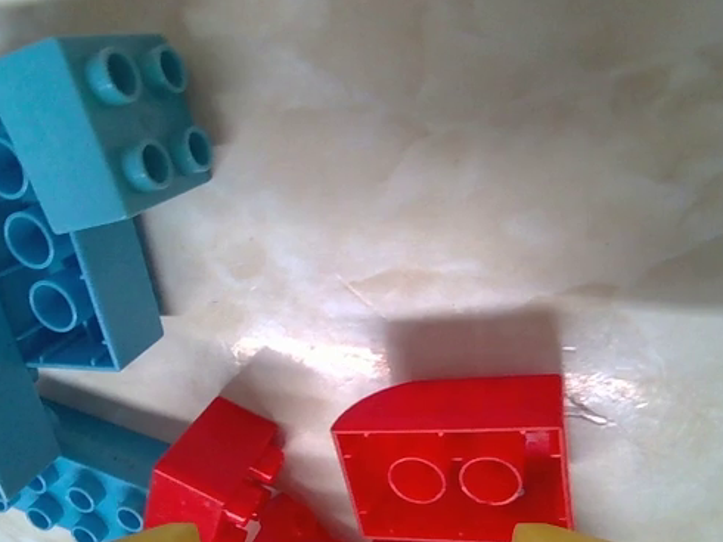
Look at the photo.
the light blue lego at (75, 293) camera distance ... 0.132 m
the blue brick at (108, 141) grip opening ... 0.034 m
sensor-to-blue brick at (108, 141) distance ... 0.105 m
